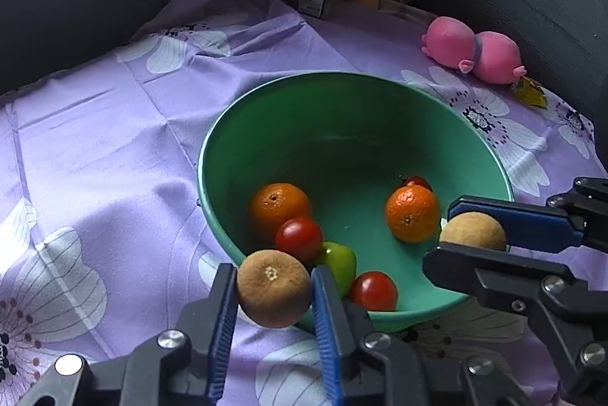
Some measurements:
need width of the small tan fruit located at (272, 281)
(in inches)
0.9 in
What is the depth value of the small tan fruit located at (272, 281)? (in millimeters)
106 mm
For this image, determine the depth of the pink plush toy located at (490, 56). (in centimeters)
44.6 cm
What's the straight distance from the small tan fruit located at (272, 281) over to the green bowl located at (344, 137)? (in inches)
8.5 in
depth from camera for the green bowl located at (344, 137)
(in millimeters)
299 mm
